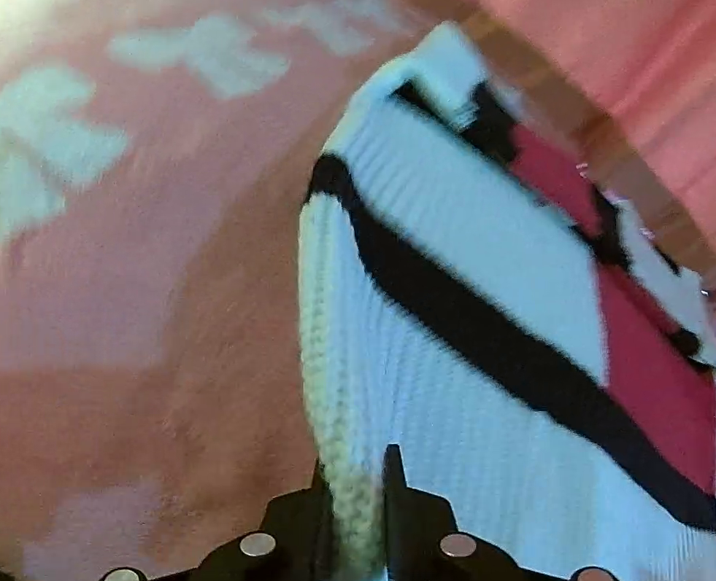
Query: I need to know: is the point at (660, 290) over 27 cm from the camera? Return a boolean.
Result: true
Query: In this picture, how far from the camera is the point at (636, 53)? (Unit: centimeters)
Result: 43.6
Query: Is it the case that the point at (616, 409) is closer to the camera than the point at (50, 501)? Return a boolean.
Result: false
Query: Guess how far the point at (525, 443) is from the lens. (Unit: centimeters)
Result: 18.8
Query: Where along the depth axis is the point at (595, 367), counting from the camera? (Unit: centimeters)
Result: 25.2
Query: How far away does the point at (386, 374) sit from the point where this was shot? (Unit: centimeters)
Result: 16.9
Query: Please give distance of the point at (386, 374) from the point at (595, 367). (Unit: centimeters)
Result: 16.2
